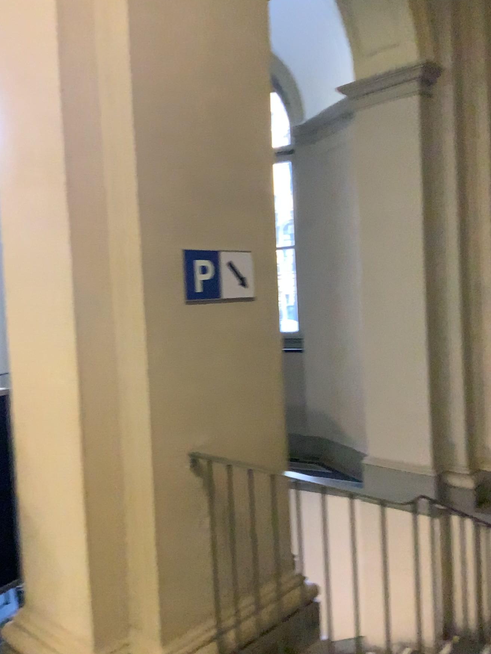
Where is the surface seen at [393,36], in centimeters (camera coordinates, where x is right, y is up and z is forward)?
(108, 212, 432)

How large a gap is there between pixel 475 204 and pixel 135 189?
3.08 m

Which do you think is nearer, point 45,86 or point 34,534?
point 45,86

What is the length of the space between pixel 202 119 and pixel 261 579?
6.85 ft

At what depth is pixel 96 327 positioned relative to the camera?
2.34 meters

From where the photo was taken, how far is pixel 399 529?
4.57 meters

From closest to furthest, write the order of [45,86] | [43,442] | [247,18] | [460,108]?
[45,86], [43,442], [247,18], [460,108]

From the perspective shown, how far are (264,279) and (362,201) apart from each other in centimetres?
213

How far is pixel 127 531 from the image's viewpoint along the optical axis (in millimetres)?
2357

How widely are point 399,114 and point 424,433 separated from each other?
239cm

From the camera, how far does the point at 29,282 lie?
239cm

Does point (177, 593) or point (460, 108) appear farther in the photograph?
point (460, 108)

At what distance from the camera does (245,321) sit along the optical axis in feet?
8.96

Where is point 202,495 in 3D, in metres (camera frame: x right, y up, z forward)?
(-0.18, -0.70, 2.50)

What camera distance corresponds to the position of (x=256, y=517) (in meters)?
2.78

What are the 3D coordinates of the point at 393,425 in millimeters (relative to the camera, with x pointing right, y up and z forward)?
(1136, -753, 4602)

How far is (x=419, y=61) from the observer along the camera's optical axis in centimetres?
424

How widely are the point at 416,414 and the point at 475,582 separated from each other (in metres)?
1.22

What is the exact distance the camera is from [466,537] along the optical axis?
4.35 metres

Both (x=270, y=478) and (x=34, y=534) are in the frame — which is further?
(x=270, y=478)

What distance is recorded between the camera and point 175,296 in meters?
2.40

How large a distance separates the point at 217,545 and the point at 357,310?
2.61m

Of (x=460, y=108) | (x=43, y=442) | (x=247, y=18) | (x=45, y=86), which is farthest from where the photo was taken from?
(x=460, y=108)
